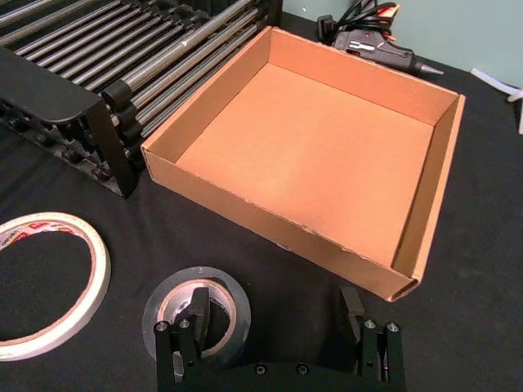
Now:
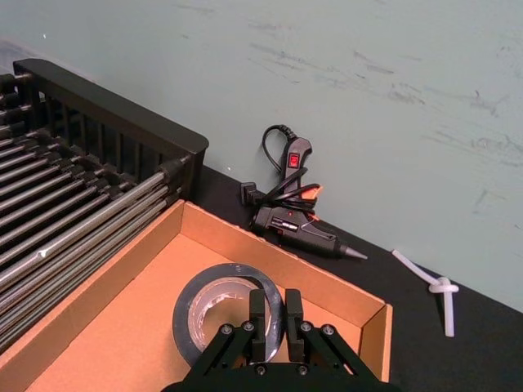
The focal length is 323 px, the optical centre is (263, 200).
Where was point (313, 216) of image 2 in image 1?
[389, 36]
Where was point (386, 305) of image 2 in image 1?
[459, 96]
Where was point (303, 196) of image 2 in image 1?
[380, 14]
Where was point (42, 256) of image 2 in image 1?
[184, 45]
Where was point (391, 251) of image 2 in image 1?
[470, 71]
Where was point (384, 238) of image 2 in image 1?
[463, 56]
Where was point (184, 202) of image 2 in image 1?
[271, 27]
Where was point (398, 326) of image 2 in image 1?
[470, 126]
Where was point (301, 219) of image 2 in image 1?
[378, 39]
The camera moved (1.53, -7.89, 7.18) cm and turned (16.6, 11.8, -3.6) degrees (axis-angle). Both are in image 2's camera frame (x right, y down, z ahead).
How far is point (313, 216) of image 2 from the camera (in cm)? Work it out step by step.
In image 1: (389, 36)
Lens distortion: small
Corrected for the turn = (389, 36) rotated by (-16.6, -11.8, 3.6) degrees = (315, 152)
Disparity in y = 152 - 216 = -64 px
Pixels from centre = 152 - 200 = -48 px
Depth = (focal length × move down - pixels from centre × move ahead) / disparity = (323 × (-7.89) - (-48) × 7.18) / (-64) = (-2548.47 - (-344.64)) / (-64) = -2203.83 / (-64) = 34.4 cm
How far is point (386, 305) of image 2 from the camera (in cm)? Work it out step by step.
In image 1: (459, 96)
Lens distortion: small
Corrected for the turn = (459, 96) rotated by (-16.6, -11.8, 3.6) degrees = (374, 207)
Disparity in y = 207 - 305 = -98 px
Pixels from centre = 207 - 200 = 7 px
Depth = (focal length × move down - pixels from centre × move ahead) / disparity = (323 × (-7.89) - 7 × 7.18) / (-98) = (-2548.47 - 50.26) / (-98) = -2598.73 / (-98) = 26.5 cm
